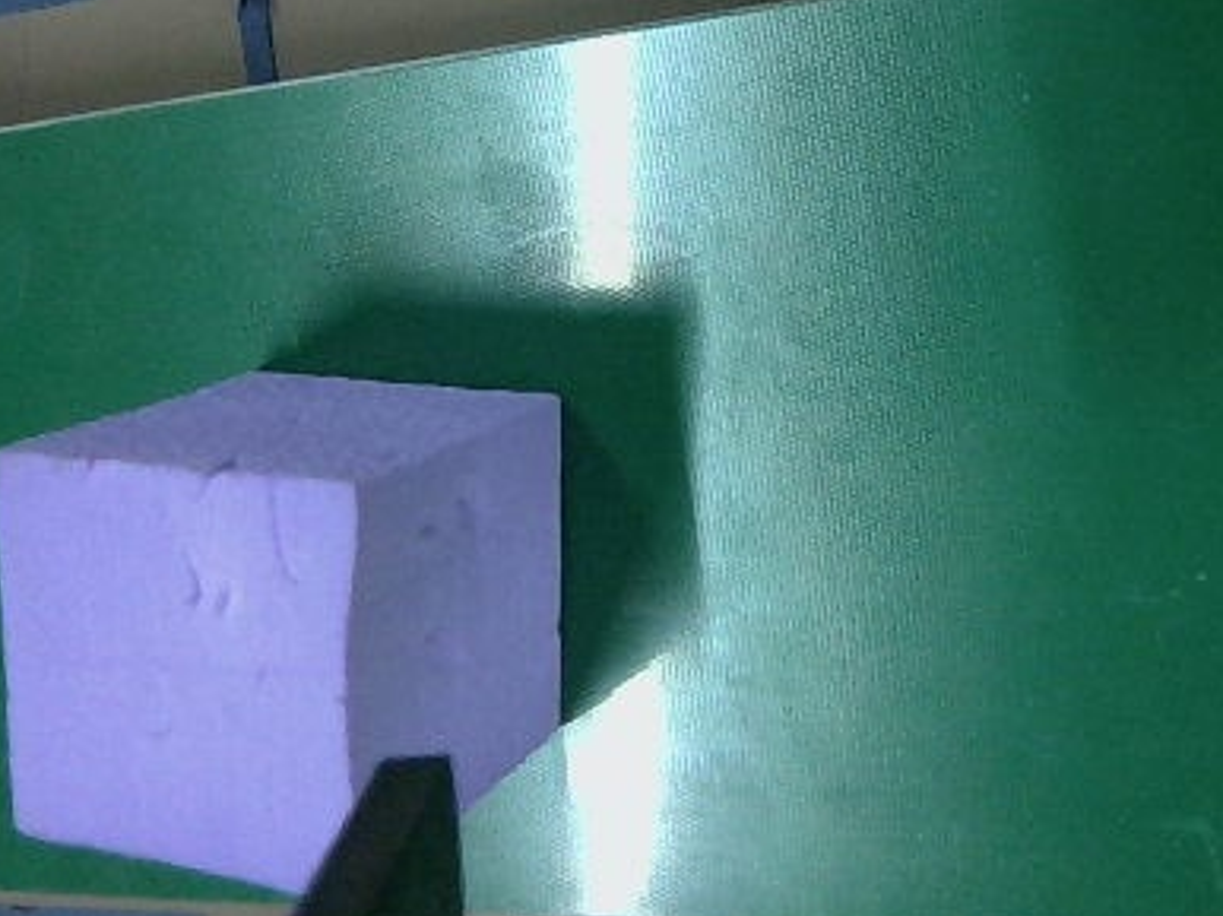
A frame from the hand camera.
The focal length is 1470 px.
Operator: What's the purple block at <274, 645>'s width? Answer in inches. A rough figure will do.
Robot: About 3 inches.
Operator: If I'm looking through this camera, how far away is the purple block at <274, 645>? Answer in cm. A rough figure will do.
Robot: About 20 centimetres.
